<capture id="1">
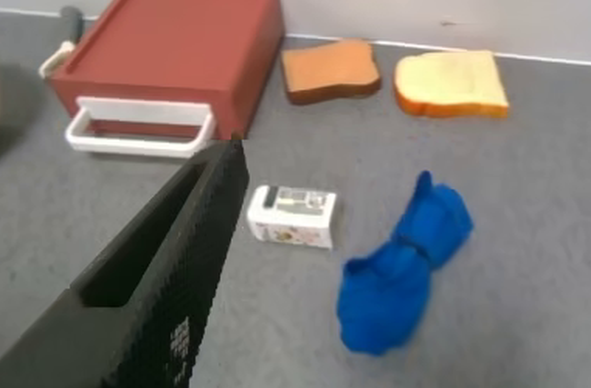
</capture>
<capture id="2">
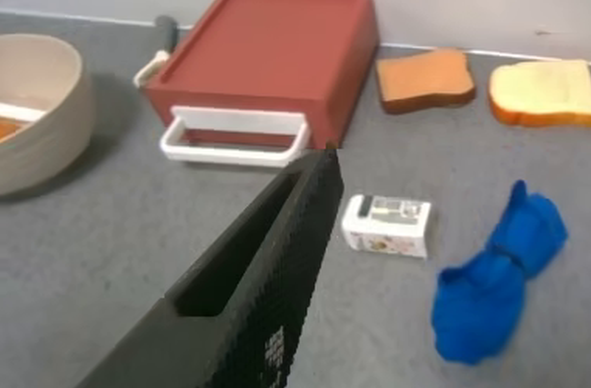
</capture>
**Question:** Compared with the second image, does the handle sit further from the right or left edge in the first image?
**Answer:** right

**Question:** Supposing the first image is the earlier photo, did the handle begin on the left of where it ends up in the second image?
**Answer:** yes

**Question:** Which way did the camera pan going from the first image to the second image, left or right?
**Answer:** left

